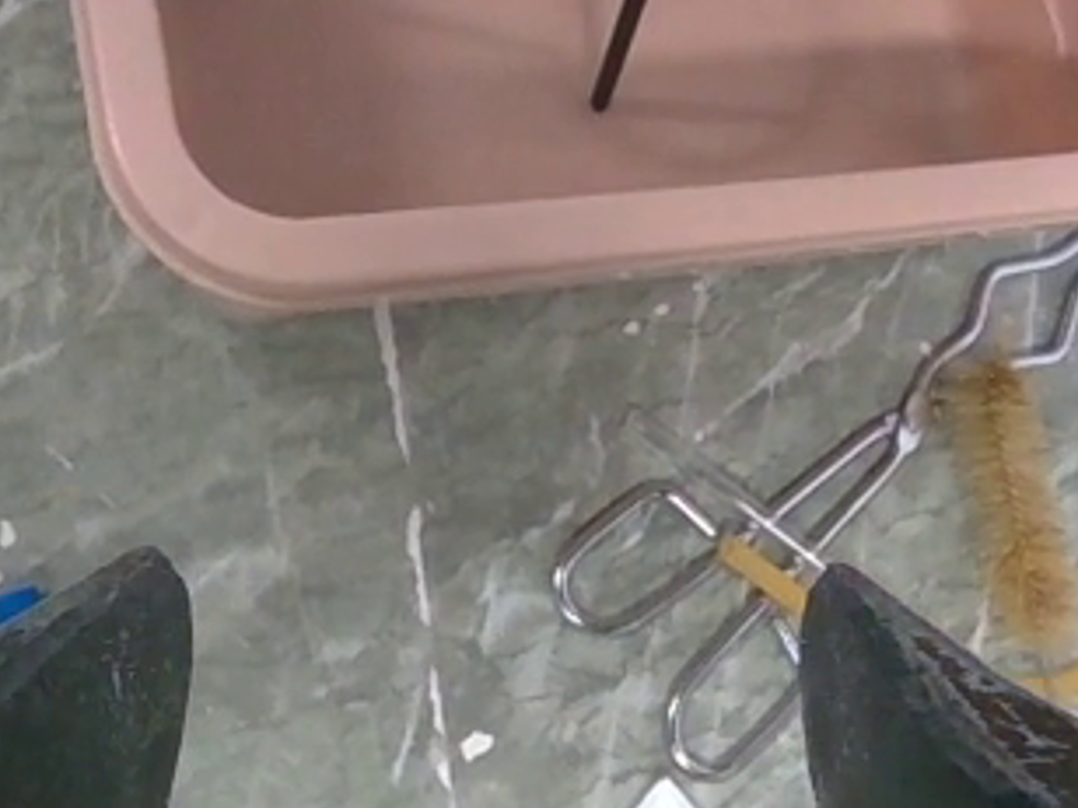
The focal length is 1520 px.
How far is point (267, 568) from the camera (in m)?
0.38
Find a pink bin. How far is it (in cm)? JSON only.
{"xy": [1034, 5], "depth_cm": 45.3}
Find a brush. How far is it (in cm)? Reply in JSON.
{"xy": [985, 397], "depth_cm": 43.4}
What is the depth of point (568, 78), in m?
0.43
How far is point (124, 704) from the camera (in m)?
0.13
